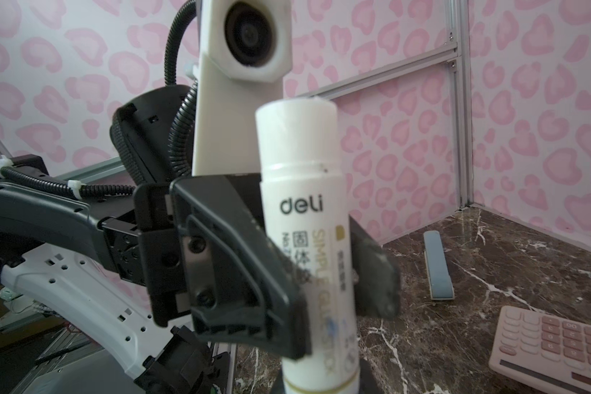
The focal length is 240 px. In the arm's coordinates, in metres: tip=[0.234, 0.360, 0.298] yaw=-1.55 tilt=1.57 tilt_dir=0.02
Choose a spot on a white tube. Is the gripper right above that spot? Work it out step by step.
White tube: at (303, 179)
Going straight down, the gripper lands at: (318, 356)
Offset right in the image ≈ 0.016 m (measured parallel to the ground, though from here the point appears left of the landing spot)
Offset up in the image ≈ -0.003 m
Image right, in the arm's axes = (cos(yaw), sin(yaw)) = (cos(-1.55), sin(-1.55)) = (0.021, -1.000)
Image up, in the arm's axes = (-sin(yaw), cos(yaw)) = (1.000, 0.021)
Move = offset right · image right + offset up · image up = 0.016 · (0.021, -1.000) + (-0.003) · (1.000, 0.021) = (-0.003, -0.016) m
Target = tip + move = (0.234, 0.360) + (-0.003, -0.016) = (0.231, 0.344) m
Length of the move = √((-0.003)² + (-0.016)²) = 0.016 m
Lined up (within 0.02 m)? 0.016 < 0.02, so yes
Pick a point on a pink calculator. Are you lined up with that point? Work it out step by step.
Pink calculator: at (553, 353)
Going straight down, the gripper lands at: (318, 356)
Offset right in the image ≈ 0.235 m
Offset up in the image ≈ 0.142 m
Image right, in the arm's axes = (cos(yaw), sin(yaw)) = (cos(-1.55), sin(-1.55)) = (0.021, -1.000)
Image up, in the arm's axes = (-sin(yaw), cos(yaw)) = (1.000, 0.021)
Move = offset right · image right + offset up · image up = 0.235 · (0.021, -1.000) + 0.142 · (1.000, 0.021) = (0.147, -0.232) m
Target = tip + move = (0.234, 0.360) + (0.147, -0.232) = (0.381, 0.128) m
Length of the move = √(0.147² + (-0.232)²) = 0.275 m
Lined up (within 0.02 m)? 0.275 ≥ 0.02, so no
